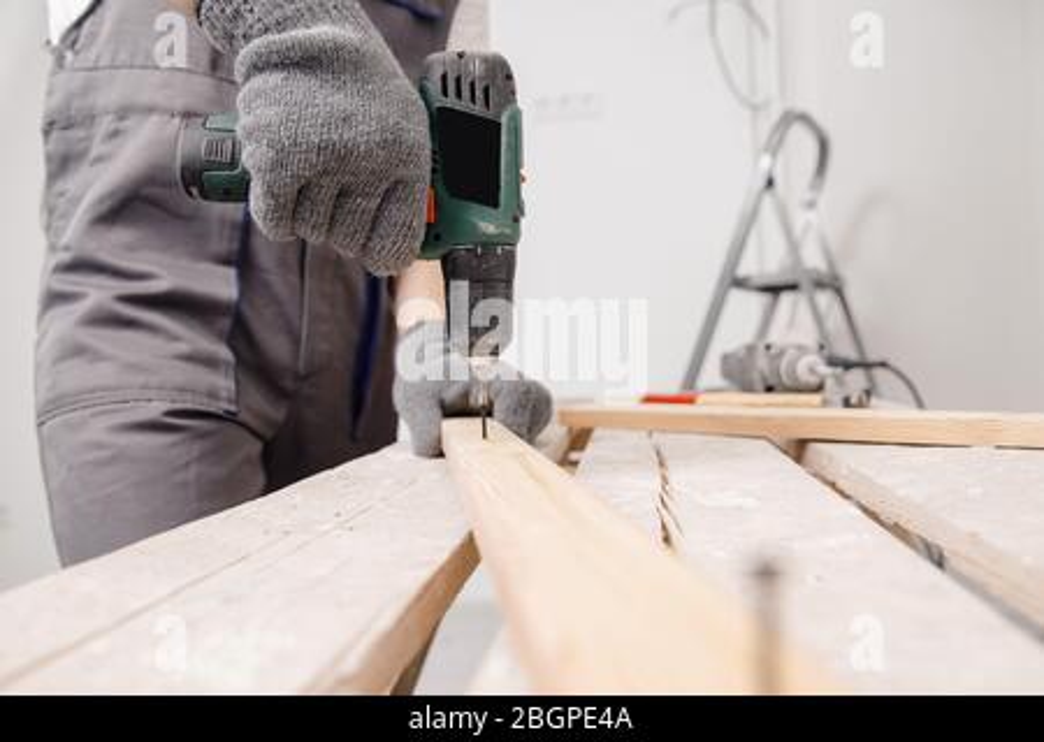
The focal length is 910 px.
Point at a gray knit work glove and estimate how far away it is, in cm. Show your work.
Pixel: (458, 390)
Edge pixels: (395, 374), (548, 418)
Apparent size = √((548 - 395)² + (418 - 374)²) = 159 px
Physical size ≈ 10.8 cm
Depth = focal length × physical size / apparent size = 910 × 10.8 / 159 = 61.8 cm
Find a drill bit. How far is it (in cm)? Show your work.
Pixel: (483, 390)
Edge pixels: (481, 358), (486, 439)
Apparent size = √((486 - 481)² + (439 - 358)²) = 81 px
Physical size ≈ 5.0 cm
Depth = focal length × physical size / apparent size = 910 × 5.0 / 81 = 56.2 cm
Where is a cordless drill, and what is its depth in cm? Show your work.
Pixel: (453, 195)
Edge pixels: (189, 121), (518, 233)
Apparent size = √((518 - 189)² + (233 - 121)²) = 348 px
Physical size ≈ 21.0 cm
Depth = focal length × physical size / apparent size = 910 × 21.0 / 348 = 54.9 cm
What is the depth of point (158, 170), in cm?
64.9
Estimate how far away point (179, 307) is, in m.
0.662
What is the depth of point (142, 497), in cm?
61.9
